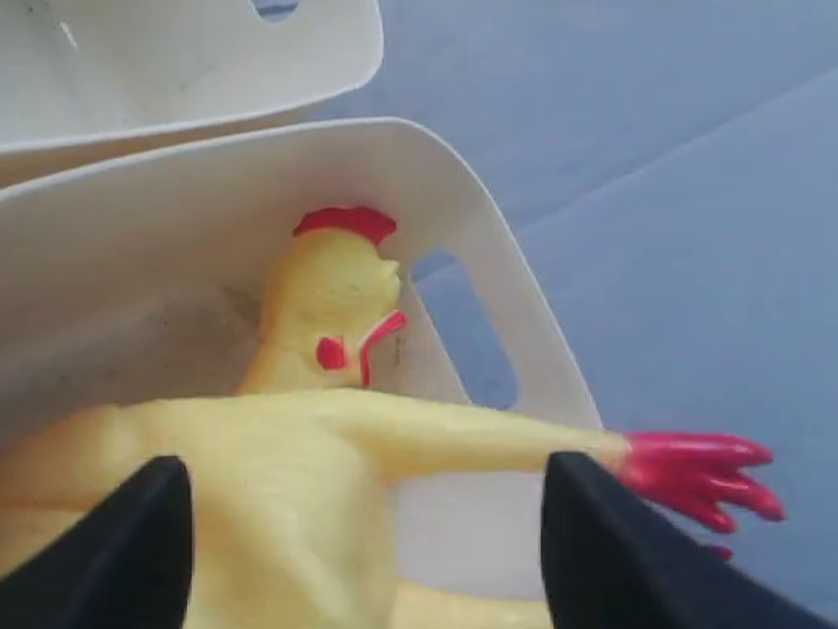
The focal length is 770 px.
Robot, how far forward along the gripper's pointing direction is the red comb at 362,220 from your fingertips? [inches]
about 8.8 in
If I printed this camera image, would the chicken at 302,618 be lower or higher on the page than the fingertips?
lower
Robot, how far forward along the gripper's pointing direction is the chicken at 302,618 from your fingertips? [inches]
about 2.4 in
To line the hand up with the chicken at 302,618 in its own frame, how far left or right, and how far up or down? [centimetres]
left by 1.6 cm and down by 7.6 cm
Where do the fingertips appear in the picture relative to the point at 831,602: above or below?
above
